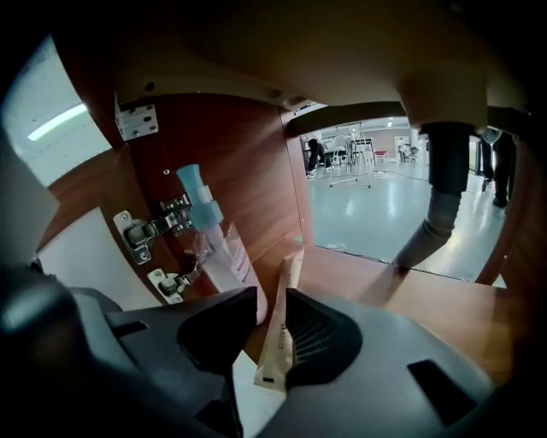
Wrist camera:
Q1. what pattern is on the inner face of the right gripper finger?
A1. parallel ridges

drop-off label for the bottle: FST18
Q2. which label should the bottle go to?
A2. FST18

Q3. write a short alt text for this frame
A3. Wrist-camera view of a black gripper inside a wooden cabinet, with a bottle, a thin packet and a pipe, and a bright room beyond.

Q4. Taking 30 centimetres as the threshold, is the open red-brown wooden under-sink cabinet at pixel <255, 162> beyond it from the camera?
A4. No

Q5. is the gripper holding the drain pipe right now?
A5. No, the pipe is off to the right and the gripper isn't touching it.

